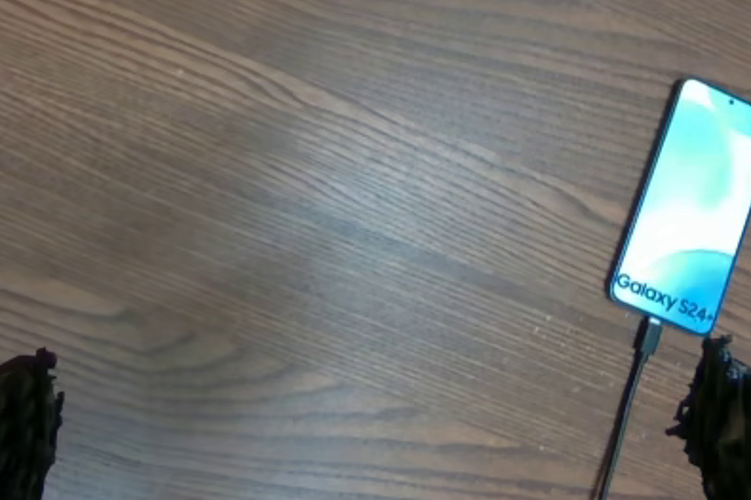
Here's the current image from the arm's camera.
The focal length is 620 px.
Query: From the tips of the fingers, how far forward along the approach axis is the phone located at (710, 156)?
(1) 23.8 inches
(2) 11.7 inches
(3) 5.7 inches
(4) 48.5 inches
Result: 2
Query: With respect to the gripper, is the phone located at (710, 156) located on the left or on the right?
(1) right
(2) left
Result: 1
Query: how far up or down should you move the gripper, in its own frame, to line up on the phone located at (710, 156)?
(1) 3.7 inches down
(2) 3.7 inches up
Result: 1
